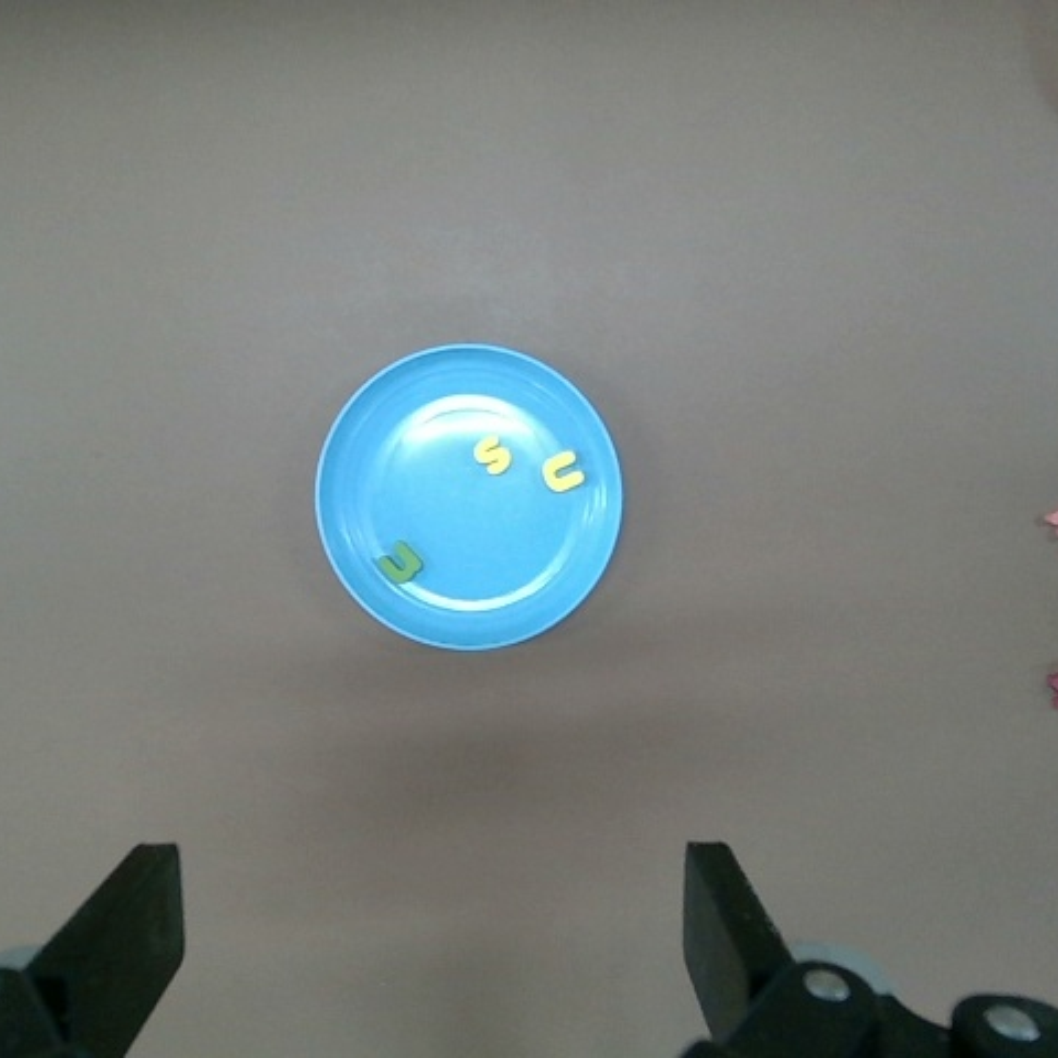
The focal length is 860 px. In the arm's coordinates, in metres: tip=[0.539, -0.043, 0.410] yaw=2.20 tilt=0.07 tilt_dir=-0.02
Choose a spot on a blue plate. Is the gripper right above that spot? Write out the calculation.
Blue plate: pixel (483, 594)
Going straight down, the gripper lands at: (499, 544)
Offset right in the image ≈ -0.011 m
Offset up in the image ≈ -0.033 m
Image right, in the arm's axes = (cos(yaw), sin(yaw)) = (cos(2.20), sin(2.20)) = (-0.589, 0.808)
Image up, in the arm's axes = (-sin(yaw), cos(yaw)) = (-0.808, -0.589)
Move = offset right × image right + offset up × image up = -0.011 × (-0.589, 0.808) + (-0.033) × (-0.808, -0.589) = (0.033, 0.011) m
Target = tip + move = (0.539, -0.043) + (0.033, 0.011) = (0.572, -0.032) m
Distance to move = √(0.033² + 0.011²) = 0.035 m
Lined up (within 0.02 m)? 0.035 ≥ 0.02, so no
